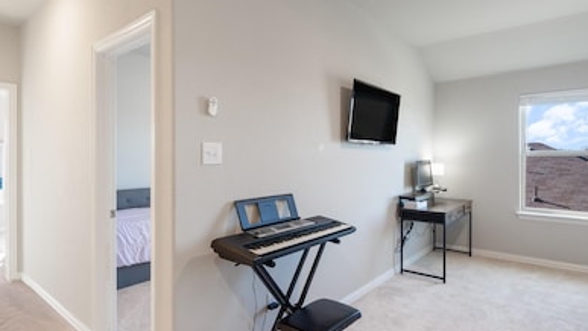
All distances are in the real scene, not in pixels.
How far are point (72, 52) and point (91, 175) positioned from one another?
1043mm

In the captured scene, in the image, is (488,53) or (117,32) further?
(488,53)

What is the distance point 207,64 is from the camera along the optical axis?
201 cm

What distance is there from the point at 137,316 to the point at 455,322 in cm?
259

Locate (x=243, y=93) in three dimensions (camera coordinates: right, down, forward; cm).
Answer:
(-30, -45, 222)

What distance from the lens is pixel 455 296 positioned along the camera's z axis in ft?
10.9

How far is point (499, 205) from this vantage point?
4.52 meters

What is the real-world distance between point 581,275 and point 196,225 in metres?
4.27

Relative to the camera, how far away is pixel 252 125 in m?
2.28

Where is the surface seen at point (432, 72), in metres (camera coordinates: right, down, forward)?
(1.92, -1.29, 4.76)

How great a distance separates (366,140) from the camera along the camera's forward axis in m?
3.31

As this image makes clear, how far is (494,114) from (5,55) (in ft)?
18.5

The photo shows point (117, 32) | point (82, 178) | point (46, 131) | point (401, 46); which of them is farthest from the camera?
point (401, 46)

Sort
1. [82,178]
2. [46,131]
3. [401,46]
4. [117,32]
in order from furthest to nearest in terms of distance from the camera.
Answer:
[401,46], [46,131], [82,178], [117,32]

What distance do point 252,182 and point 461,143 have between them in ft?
11.9

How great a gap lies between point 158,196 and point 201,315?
0.70 metres

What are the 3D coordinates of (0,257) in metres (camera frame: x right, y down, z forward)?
(-3.73, 1.16, 4.84)

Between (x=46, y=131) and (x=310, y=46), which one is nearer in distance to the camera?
(x=310, y=46)

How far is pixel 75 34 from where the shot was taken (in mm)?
2788

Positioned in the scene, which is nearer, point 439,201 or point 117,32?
point 117,32

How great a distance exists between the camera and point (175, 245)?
74.7 inches

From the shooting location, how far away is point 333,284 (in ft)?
9.91

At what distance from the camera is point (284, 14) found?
250cm
